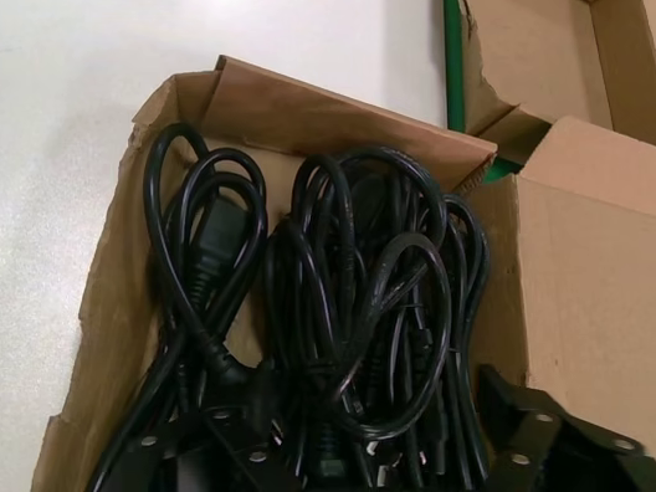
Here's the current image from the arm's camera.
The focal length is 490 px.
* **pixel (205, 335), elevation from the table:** 3.6 cm
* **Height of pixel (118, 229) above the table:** 4.5 cm
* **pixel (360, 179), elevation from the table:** 4.6 cm
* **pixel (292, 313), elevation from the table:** 3.2 cm
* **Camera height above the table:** 26.1 cm
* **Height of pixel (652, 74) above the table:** 4.6 cm
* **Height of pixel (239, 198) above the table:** 1.9 cm
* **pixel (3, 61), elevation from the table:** 0.0 cm
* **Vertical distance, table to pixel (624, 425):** 5.1 cm
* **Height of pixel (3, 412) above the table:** 0.0 cm
